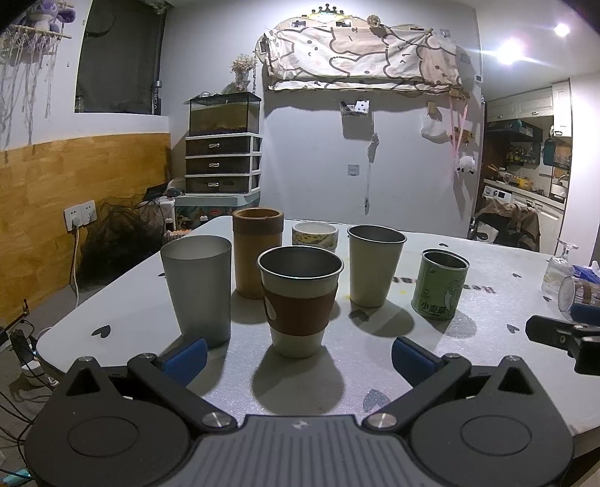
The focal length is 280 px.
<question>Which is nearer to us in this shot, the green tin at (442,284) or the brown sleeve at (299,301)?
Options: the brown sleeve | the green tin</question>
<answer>the brown sleeve</answer>
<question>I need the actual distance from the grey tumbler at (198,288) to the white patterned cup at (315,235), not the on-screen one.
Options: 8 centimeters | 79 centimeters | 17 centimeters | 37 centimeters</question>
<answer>17 centimeters</answer>
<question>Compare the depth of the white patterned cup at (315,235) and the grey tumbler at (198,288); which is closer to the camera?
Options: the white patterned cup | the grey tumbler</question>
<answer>the grey tumbler</answer>
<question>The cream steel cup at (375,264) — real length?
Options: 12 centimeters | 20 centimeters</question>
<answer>12 centimeters</answer>
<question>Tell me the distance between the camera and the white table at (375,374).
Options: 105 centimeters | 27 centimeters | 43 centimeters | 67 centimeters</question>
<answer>27 centimeters</answer>
